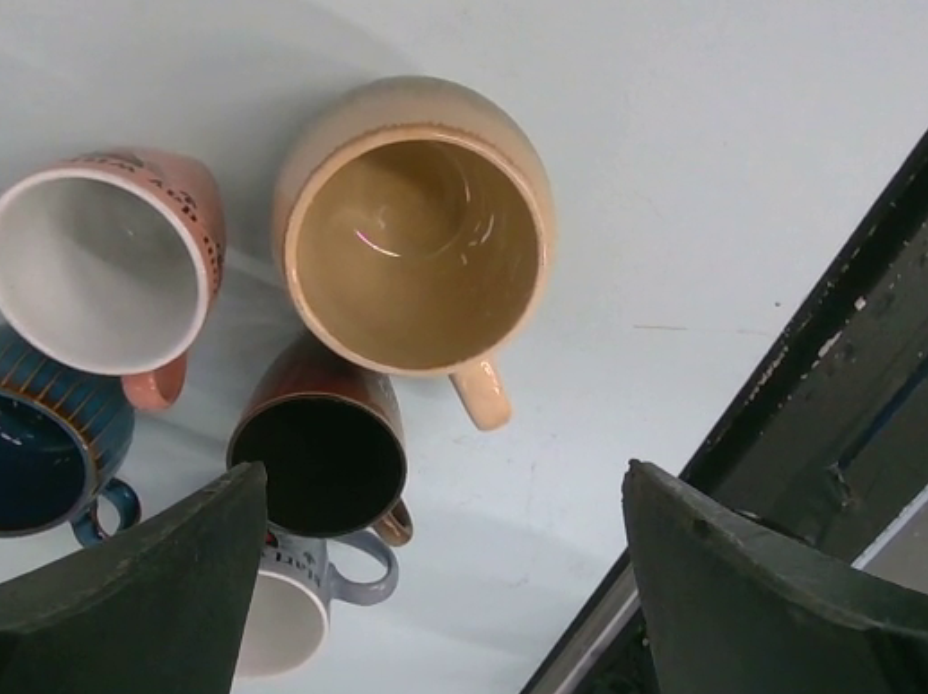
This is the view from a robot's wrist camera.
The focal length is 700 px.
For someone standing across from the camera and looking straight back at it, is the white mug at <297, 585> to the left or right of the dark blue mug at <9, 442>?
Left.
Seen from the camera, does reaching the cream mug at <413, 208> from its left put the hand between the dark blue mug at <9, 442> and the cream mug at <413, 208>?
Yes.
